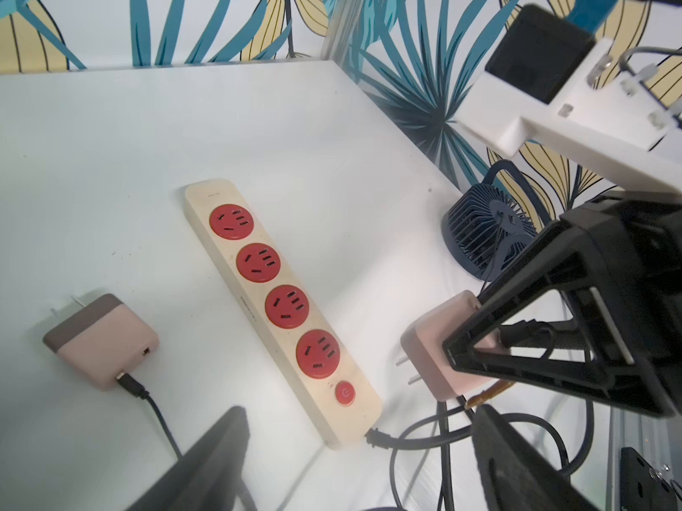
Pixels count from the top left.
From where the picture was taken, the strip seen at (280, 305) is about 24.2 centimeters away.
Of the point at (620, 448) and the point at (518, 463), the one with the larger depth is the point at (620, 448).
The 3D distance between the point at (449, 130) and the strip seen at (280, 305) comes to 46.1 centimeters.
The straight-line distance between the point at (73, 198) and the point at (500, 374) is 34.1 centimeters.
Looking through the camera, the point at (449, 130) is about 52.5 centimeters away.
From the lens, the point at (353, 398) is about 22.6 centimeters away.
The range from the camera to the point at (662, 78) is 32.5 centimeters.
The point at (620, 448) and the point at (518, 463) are 45.6 centimeters apart.
